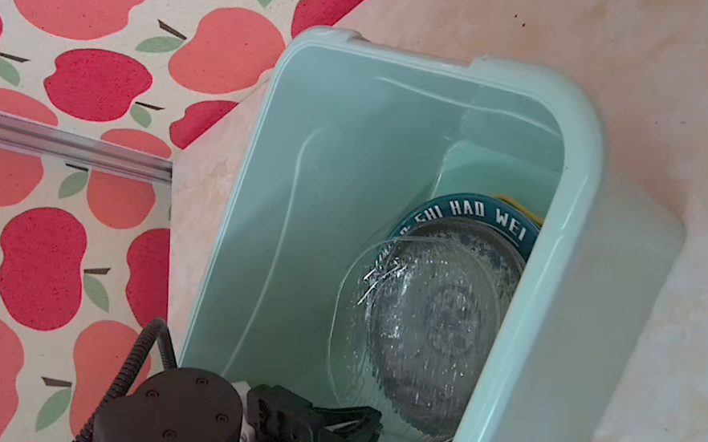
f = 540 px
Given the spot at (241, 56) and the spot at (70, 231), return the one farther from the camera. Reply in plain English.
The farther one is the spot at (70, 231).
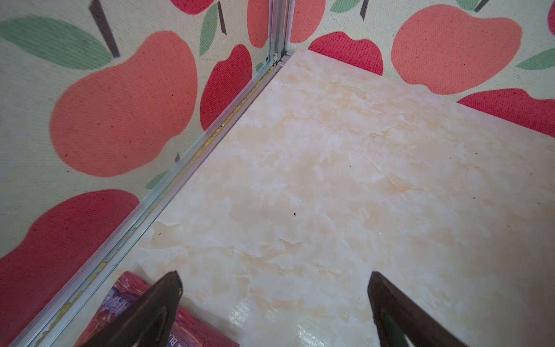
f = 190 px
Given the spot at (180, 317) and the spot at (392, 228), return the one farther from the camera. Reply in plain English.
The farther one is the spot at (392, 228).
